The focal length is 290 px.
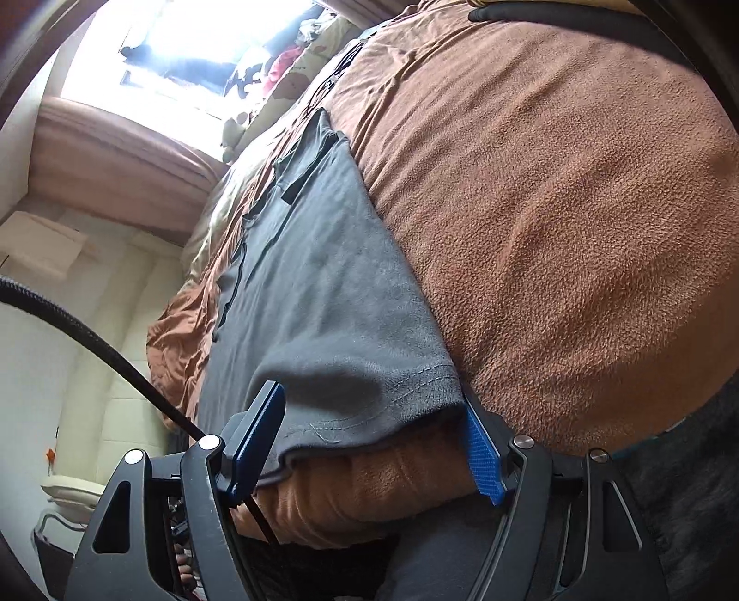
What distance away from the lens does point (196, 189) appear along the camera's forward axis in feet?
4.68

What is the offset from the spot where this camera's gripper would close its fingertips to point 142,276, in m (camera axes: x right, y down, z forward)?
(-1.546, -0.286, 1.427)

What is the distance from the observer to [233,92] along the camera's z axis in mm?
1374

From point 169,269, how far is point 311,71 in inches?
63.58

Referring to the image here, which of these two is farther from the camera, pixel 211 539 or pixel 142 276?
pixel 142 276

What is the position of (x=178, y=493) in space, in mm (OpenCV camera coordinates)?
(-57, 55, 61)

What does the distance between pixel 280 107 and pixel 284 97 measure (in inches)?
2.64

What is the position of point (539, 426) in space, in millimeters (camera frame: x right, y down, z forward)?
(64, 43, 88)

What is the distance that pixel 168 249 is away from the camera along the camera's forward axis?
5.473 ft

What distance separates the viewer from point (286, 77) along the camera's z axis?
3.876 ft

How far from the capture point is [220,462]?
71mm

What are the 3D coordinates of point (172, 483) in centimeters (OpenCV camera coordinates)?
(-5.7, 5.0, 6.0)

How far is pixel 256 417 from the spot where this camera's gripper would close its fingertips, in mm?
54

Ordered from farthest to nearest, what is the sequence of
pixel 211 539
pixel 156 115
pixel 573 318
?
pixel 156 115 > pixel 573 318 > pixel 211 539

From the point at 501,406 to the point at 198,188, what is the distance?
6.155 ft

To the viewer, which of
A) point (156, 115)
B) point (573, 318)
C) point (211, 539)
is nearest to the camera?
point (211, 539)

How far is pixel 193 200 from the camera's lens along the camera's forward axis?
1.47 metres

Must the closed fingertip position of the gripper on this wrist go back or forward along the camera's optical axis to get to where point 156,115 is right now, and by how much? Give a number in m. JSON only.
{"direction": "forward", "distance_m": 1.153}

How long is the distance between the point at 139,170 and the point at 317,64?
48.42 inches

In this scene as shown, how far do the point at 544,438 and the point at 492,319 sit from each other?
54 millimetres

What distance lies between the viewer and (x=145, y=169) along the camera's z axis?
1227 mm

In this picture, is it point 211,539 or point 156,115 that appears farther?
point 156,115

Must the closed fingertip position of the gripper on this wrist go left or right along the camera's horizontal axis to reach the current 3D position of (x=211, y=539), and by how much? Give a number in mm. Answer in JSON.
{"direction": "left", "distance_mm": 34}

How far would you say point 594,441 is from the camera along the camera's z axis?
74 millimetres

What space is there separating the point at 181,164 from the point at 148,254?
76.4cm

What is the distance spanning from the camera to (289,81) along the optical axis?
119.9 cm
